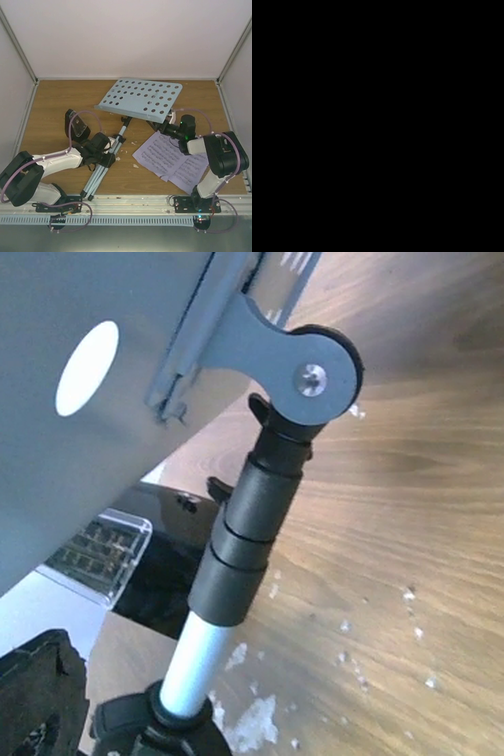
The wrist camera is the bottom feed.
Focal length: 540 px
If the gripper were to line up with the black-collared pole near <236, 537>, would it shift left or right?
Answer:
Left!
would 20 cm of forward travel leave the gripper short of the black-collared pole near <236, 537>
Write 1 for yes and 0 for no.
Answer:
0
